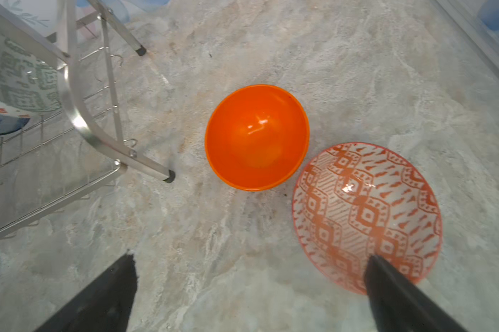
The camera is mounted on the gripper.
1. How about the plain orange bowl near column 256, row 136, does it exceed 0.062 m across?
yes
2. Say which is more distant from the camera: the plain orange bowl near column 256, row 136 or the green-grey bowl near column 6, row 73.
The green-grey bowl is more distant.
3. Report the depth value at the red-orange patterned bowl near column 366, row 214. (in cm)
I'd estimate 25.1 cm.
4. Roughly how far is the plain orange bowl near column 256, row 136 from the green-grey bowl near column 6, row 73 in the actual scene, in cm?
It's about 36.4 cm.
